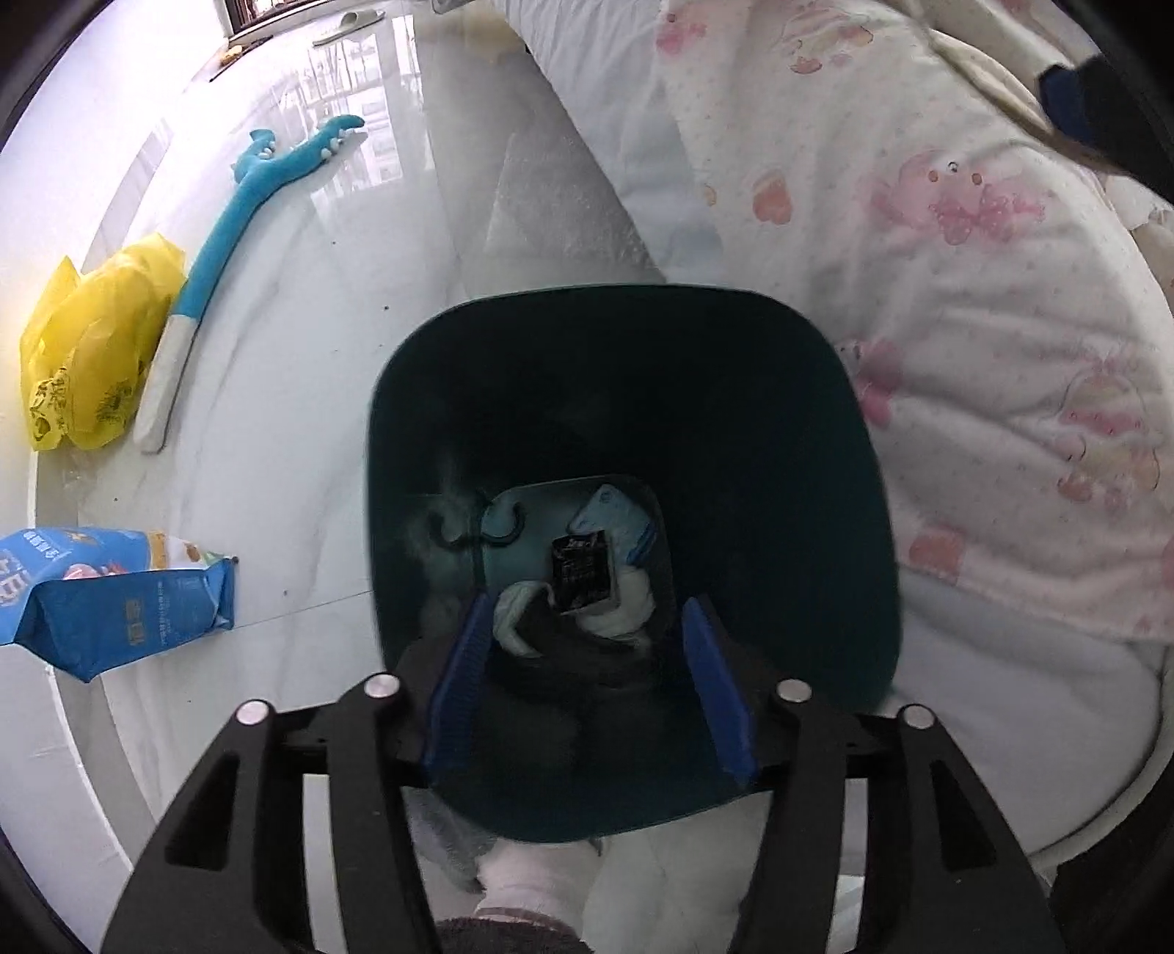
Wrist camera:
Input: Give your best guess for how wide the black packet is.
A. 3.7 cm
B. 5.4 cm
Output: B. 5.4 cm
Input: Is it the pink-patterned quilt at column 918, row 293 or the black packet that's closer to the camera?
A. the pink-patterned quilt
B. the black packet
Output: A. the pink-patterned quilt
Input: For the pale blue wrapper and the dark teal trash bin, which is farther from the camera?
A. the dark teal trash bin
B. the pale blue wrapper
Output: B. the pale blue wrapper
